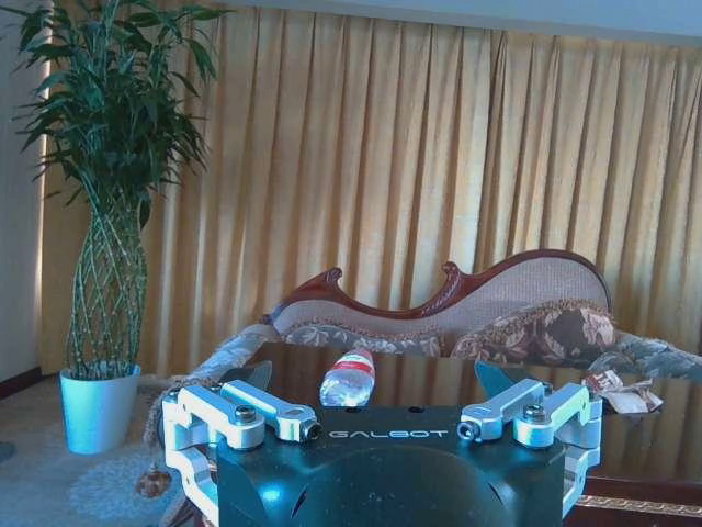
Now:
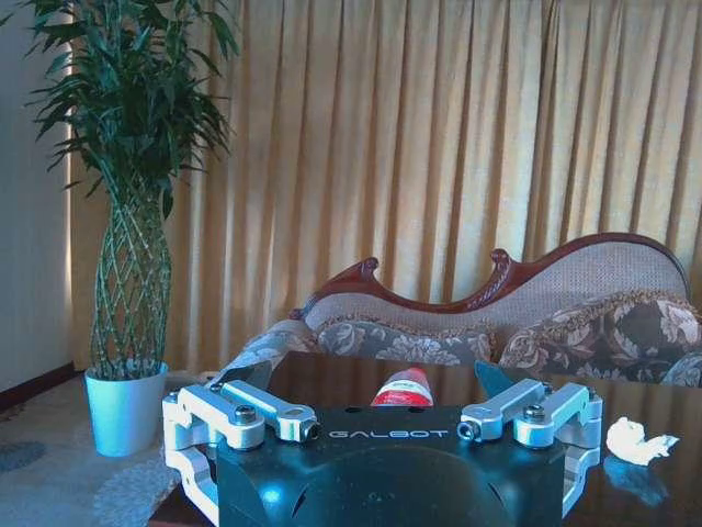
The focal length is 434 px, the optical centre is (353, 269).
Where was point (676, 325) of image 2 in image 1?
[595, 329]
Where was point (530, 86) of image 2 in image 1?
[480, 117]
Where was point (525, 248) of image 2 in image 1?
[476, 261]
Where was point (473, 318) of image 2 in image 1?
[425, 323]
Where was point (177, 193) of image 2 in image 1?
[154, 205]
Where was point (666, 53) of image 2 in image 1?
[595, 94]
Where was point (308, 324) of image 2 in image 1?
[277, 328]
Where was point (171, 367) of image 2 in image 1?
[142, 369]
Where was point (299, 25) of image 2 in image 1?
[273, 52]
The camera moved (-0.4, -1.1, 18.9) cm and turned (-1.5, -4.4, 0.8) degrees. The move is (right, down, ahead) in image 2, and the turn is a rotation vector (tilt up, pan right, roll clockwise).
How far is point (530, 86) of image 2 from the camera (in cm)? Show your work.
In image 1: (480, 117)
Lens distortion: small
With the camera's turn undone = (480, 117) rotated by (1.5, 4.4, -0.8) degrees = (516, 98)
Disparity in x = 516 - 530 = -14 px
Pixels from centre = 516 - 353 = 163 px
Depth = (focal length × move right - pixels from centre × move ahead) / disparity = (434 × (-0.4) - 163 × 18.9) / (-14) = (-173.6 - 3080.7) / (-14) = -3254.3 / (-14) = 232.5 cm
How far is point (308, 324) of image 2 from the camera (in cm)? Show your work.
In image 1: (277, 328)
Lens distortion: small
With the camera's turn undone = (277, 328) rotated by (1.5, 4.4, -0.8) degrees = (312, 317)
Disparity in y = 317 - 324 = -7 px, too small to triangulate
Depth by eye ≈ 188.4 cm
